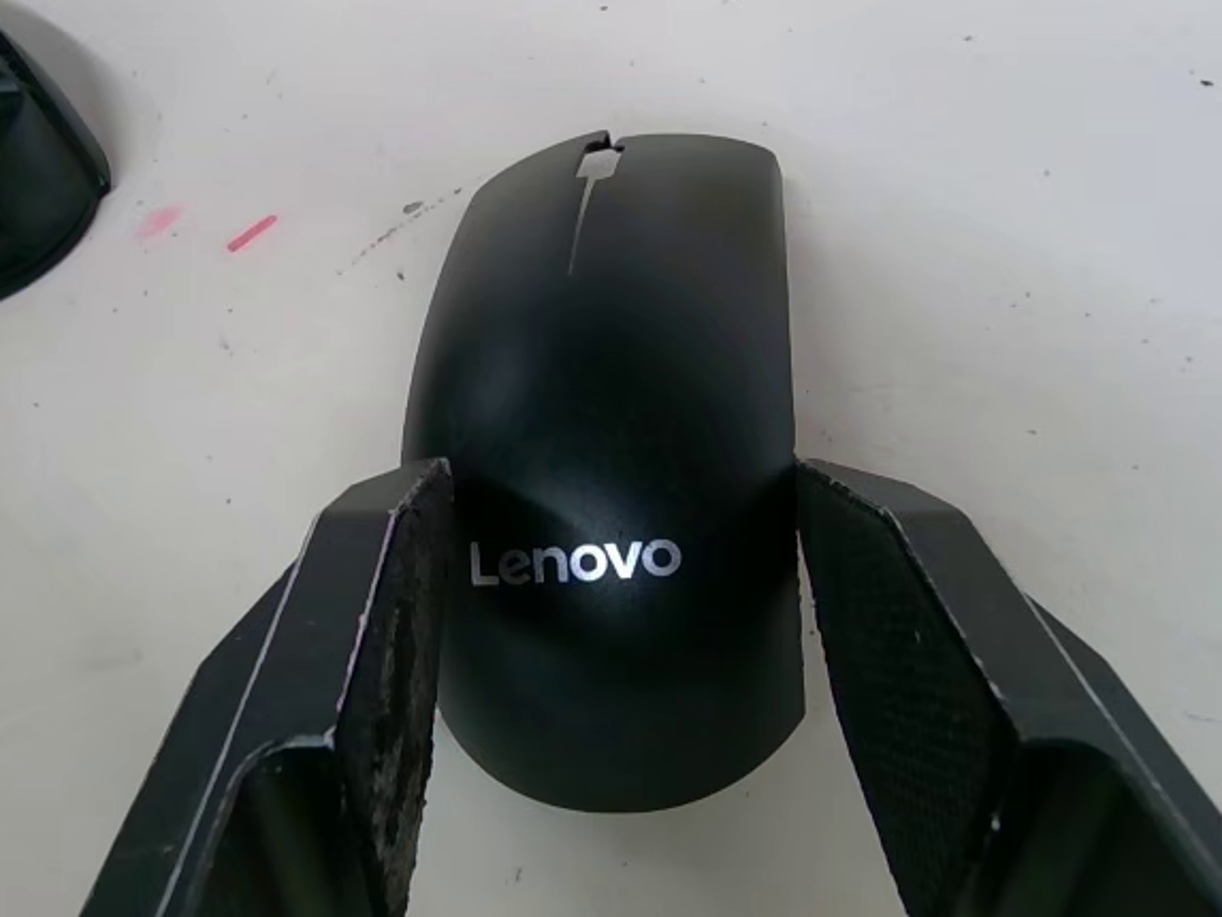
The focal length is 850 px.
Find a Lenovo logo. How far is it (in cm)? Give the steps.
Location: (660, 557)
Opposite edges: (472, 564), (681, 561)
Apparent span = √((681 - 472)² + (564 - 561)²) = 209 px
Actual span ≈ 2.4 cm
Depth = focal length × actual span / apparent span = 850 × 2.4 / 209 = 9.8 cm
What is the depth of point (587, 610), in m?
0.094
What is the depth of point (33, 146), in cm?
16.2
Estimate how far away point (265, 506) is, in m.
0.144
